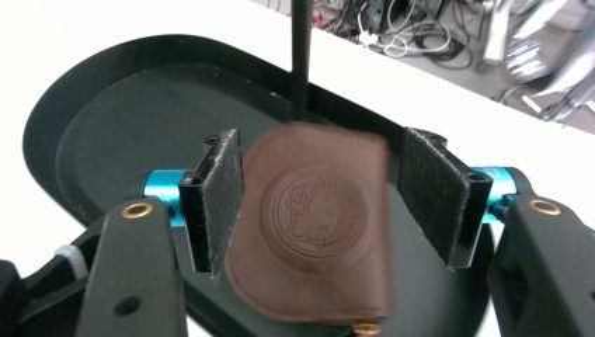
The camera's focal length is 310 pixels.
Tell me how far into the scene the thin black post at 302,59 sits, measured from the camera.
18.0 cm
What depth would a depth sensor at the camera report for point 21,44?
28.0 cm
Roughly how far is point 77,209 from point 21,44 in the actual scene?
20.9 cm
